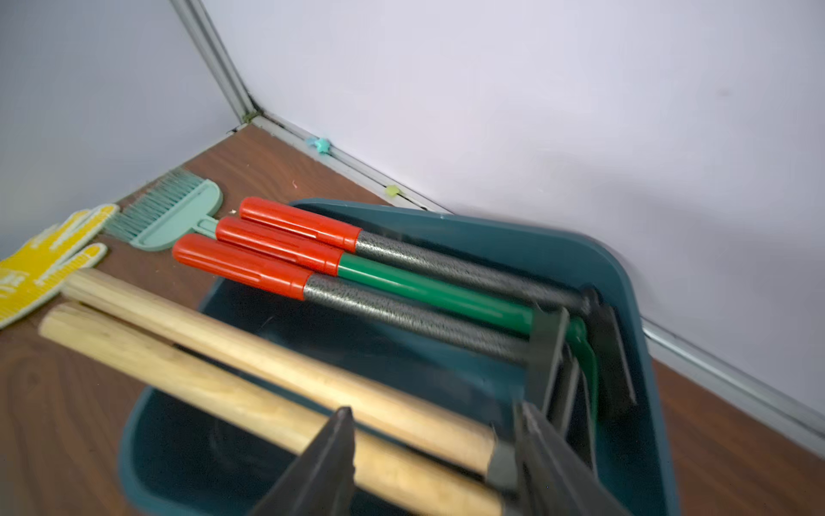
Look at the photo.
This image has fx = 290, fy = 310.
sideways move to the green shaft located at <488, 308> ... Right: 2 in
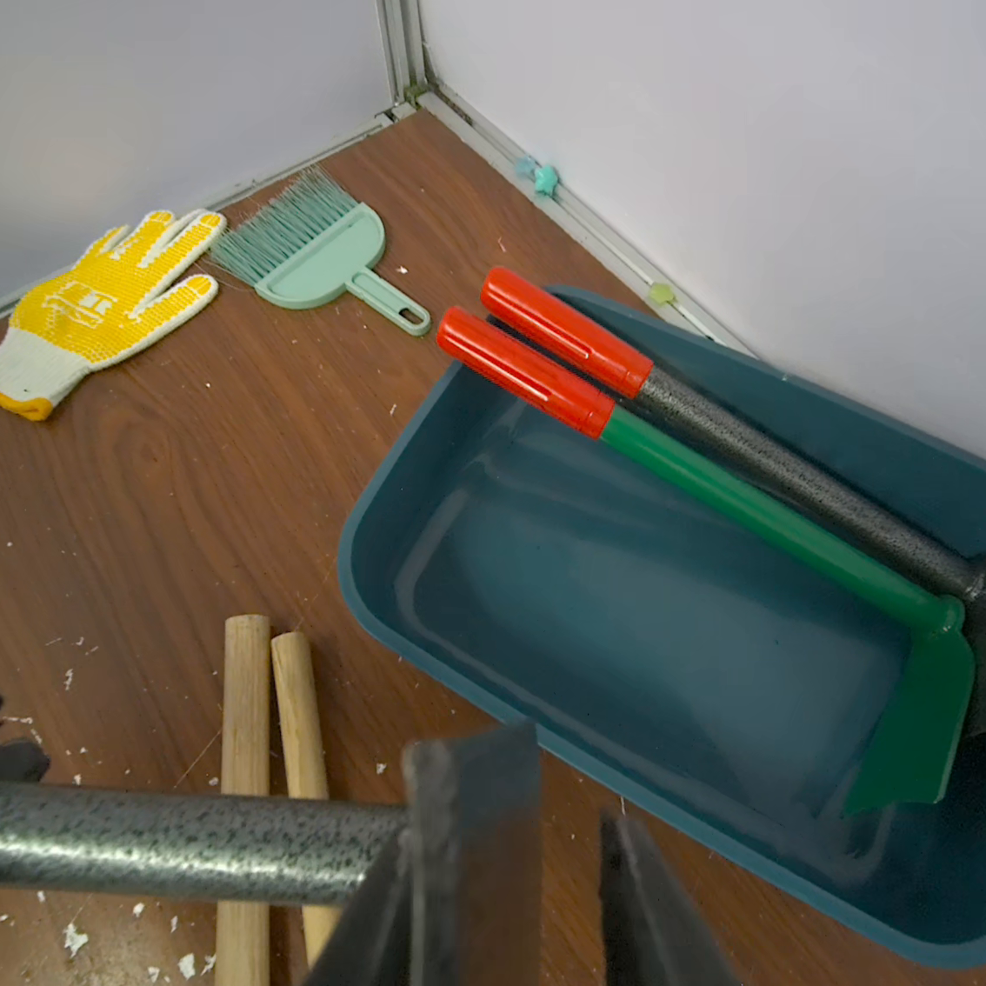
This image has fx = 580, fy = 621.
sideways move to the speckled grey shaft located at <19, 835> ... Left: 4 in
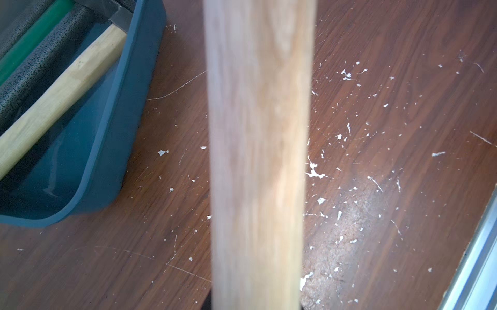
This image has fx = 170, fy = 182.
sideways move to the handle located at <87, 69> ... Left: 8 in
